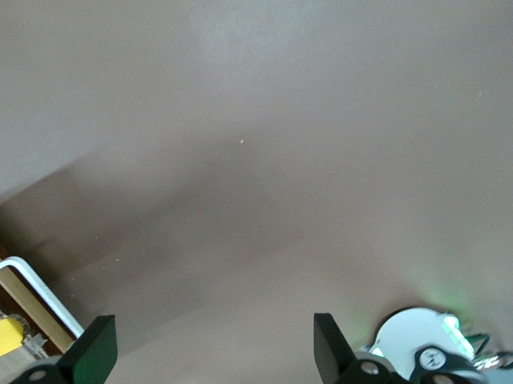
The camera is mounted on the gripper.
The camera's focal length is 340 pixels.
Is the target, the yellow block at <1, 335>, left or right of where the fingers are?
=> left
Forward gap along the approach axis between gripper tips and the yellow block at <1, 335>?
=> about 27.7 cm
